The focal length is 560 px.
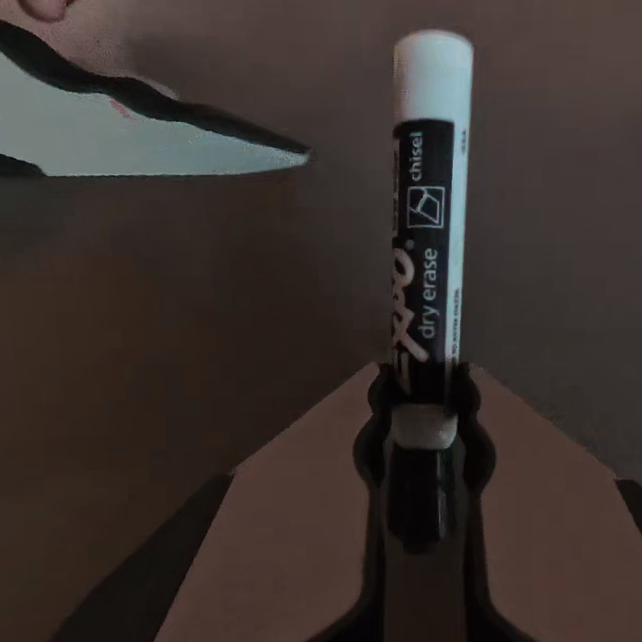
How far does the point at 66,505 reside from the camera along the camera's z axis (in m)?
0.213

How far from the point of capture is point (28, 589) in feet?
0.691

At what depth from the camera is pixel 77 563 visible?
204mm

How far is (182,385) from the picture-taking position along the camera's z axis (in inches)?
8.00

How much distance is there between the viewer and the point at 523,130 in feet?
0.560

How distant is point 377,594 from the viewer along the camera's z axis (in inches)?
2.76

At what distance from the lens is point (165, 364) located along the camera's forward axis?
0.209 m

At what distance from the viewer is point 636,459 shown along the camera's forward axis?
0.129 m

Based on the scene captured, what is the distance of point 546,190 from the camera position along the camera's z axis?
0.531 feet
